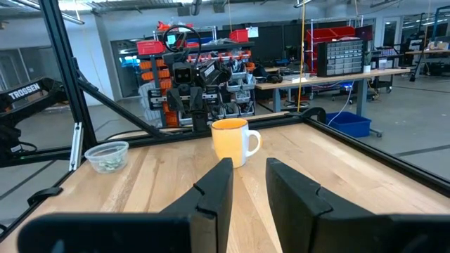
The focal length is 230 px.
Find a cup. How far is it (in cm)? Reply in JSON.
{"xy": [232, 133], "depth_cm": 49.6}
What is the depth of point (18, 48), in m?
4.68
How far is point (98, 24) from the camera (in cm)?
495.7
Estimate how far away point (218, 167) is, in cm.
9.3
